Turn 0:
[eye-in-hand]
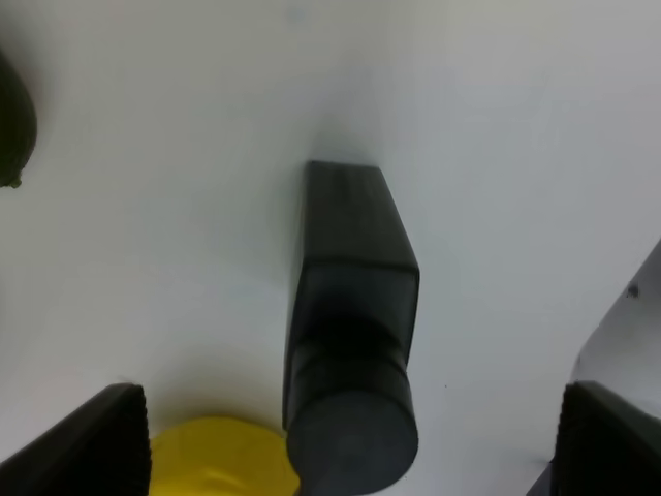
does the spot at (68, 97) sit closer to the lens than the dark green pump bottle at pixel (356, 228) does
No
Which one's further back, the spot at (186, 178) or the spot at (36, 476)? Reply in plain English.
the spot at (186, 178)
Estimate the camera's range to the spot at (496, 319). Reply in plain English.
Depth: 30.1 cm.
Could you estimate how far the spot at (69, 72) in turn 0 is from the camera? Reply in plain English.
It's roughly 24.9 cm from the lens.
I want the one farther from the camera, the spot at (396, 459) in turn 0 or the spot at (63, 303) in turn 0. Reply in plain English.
My answer is the spot at (63, 303) in turn 0.
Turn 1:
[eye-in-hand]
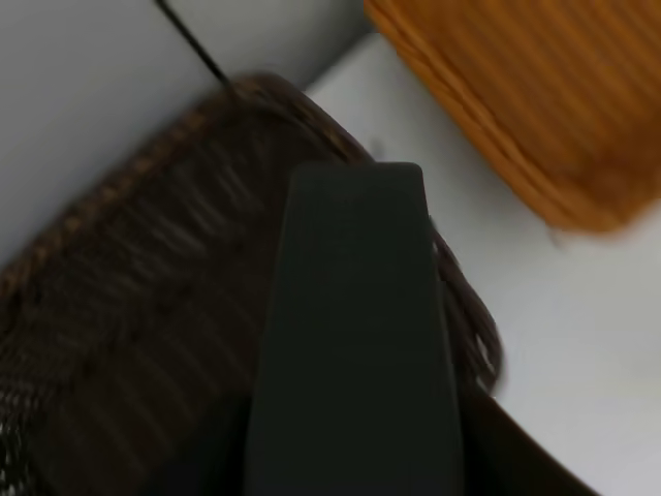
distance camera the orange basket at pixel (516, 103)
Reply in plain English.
Looks like 39.2 cm.
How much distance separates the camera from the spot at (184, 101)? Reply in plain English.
Close to 39.6 cm.
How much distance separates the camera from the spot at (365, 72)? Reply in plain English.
Roughly 41.2 cm.
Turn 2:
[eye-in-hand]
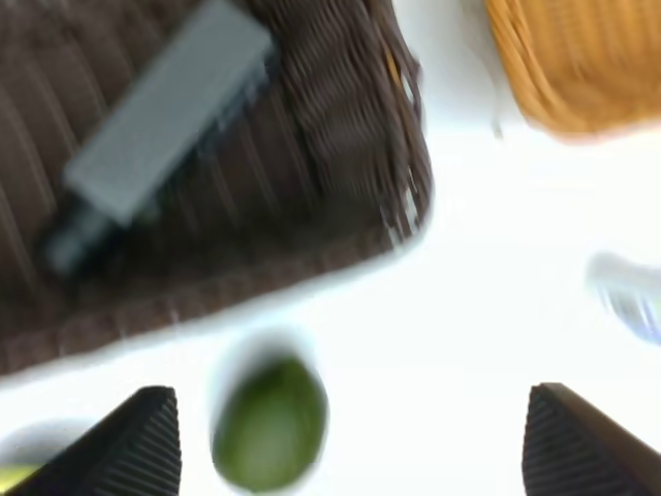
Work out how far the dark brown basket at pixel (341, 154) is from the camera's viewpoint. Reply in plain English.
It's 30.0 cm away.
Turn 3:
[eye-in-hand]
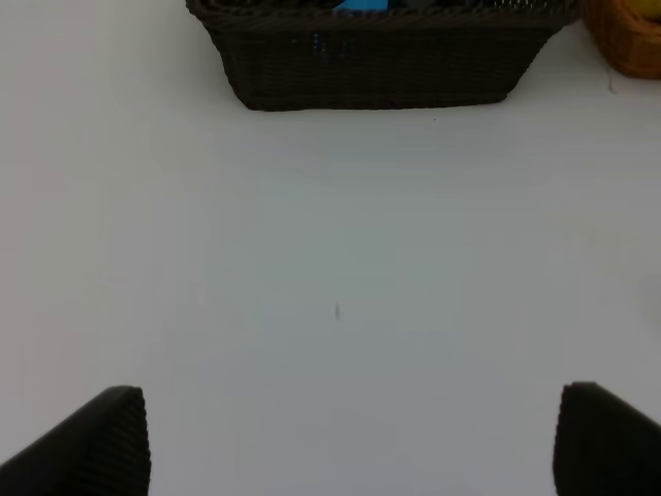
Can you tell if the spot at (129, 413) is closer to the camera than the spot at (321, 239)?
Yes
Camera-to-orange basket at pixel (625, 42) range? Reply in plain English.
Somewhere near 55.6 cm.
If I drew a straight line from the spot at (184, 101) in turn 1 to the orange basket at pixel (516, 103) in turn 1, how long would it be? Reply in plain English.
Best guess: 20.8 cm.
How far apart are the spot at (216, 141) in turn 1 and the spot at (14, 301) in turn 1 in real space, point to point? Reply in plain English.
It's about 16.3 cm.
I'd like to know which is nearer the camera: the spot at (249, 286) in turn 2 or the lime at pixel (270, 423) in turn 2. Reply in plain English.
The spot at (249, 286) in turn 2 is closer.
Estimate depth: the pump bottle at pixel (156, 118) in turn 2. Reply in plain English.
26.1 cm from the camera.
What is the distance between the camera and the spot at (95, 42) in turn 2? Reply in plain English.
31.2 cm.
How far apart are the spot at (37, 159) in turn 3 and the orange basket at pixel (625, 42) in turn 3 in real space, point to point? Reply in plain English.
roughly 50.2 cm
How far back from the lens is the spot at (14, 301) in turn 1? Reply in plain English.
39.5 cm, roughly.
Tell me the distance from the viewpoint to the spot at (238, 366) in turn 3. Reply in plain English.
Roughly 39.8 cm.
